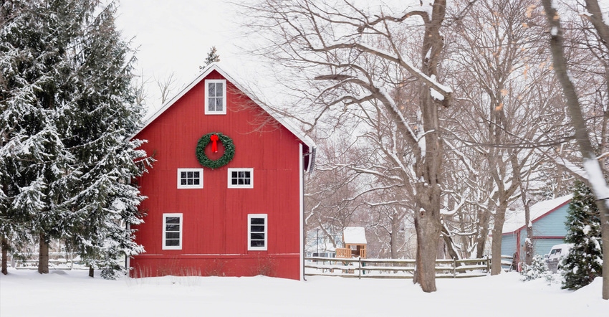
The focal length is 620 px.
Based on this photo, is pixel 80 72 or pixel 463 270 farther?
pixel 463 270

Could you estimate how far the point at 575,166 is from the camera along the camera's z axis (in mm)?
7121

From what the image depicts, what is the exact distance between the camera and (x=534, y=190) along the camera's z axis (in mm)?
25156

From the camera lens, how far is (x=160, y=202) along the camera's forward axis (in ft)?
71.5

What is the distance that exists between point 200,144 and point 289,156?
10.4ft

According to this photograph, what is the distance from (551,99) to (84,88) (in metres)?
15.6

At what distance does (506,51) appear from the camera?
20.7 m

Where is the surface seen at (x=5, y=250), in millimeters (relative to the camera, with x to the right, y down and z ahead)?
(-8730, 2687, 18094)

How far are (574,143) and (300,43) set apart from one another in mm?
7199

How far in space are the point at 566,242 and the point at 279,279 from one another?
9050mm

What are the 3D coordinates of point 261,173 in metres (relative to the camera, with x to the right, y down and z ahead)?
(-1.50, 0.52, 21.84)

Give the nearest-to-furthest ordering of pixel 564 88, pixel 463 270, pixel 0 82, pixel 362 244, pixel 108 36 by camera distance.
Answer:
pixel 564 88 → pixel 0 82 → pixel 108 36 → pixel 463 270 → pixel 362 244

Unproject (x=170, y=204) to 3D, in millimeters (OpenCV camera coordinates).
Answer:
(-4716, 1622, 21766)

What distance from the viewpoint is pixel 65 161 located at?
18.6 metres

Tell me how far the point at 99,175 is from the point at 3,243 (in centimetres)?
330

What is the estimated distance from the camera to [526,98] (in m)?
23.3

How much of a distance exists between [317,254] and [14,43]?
43155mm

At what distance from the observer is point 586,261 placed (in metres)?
15.7

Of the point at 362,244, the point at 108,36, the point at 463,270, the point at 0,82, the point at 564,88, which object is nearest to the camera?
the point at 564,88

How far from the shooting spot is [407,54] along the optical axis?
23188 mm

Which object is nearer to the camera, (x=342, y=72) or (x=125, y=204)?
(x=342, y=72)

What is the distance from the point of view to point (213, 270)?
21312 millimetres

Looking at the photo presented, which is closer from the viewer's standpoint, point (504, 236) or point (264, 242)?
point (264, 242)
